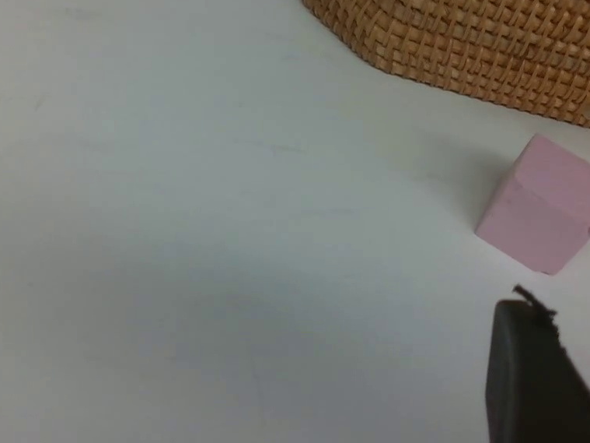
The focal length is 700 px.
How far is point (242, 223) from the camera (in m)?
0.245
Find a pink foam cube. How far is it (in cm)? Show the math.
Pixel: (541, 219)
Endpoints: (517, 260), (575, 156)
Apparent size = sqrt((575 - 517)**2 + (260 - 156)**2) = 119 px
Real size ~ 4.5 cm
Distance = focal length * real size / apparent size = 700 * 4.5 / 119 = 26.5 cm
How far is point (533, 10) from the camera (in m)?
0.303
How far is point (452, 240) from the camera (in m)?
0.271
